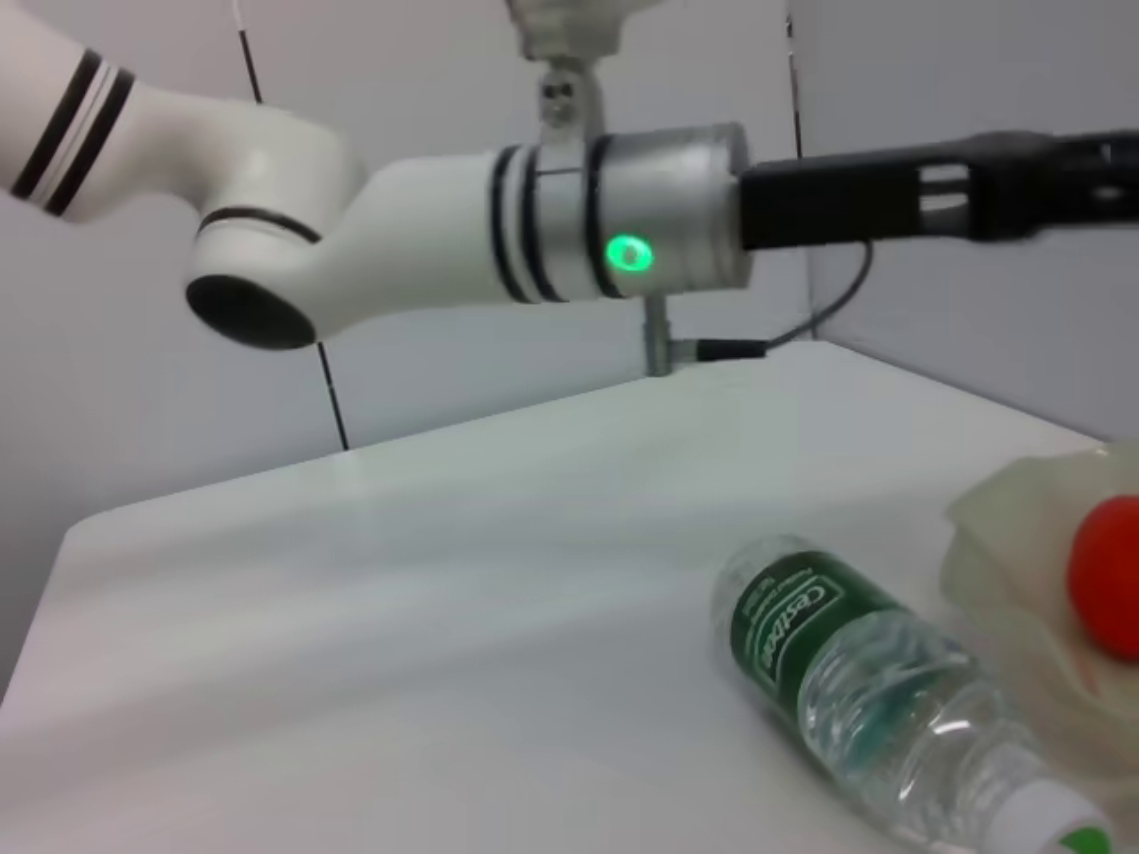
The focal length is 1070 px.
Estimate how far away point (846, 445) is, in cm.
67.4
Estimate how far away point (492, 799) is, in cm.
39.7
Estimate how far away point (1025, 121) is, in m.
0.617
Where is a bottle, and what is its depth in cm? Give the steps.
Location: (899, 712)
Opposite edges: (834, 778), (974, 660)
Span in the image = √((974 − 834)² + (778 − 660)²) = 183 px
Physical span ≈ 5.9 cm
Depth = focal length × physical span ÷ span in the image = 1070 × 5.9 ÷ 183 = 34.5 cm
